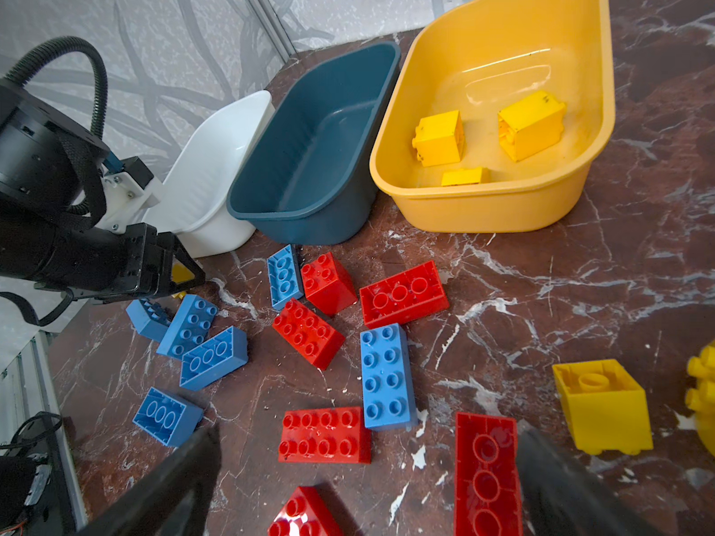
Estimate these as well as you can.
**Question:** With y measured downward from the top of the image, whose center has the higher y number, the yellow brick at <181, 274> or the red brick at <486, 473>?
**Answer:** the red brick

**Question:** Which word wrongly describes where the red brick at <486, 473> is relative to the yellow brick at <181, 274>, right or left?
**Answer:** left

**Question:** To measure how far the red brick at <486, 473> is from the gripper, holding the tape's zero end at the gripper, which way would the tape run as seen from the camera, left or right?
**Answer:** right

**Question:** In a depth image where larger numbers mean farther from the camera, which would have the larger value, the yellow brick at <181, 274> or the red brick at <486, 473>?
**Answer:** the yellow brick

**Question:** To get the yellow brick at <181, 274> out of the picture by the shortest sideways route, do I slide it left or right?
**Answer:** left

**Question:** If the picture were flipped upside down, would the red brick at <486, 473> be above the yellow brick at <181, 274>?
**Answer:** yes

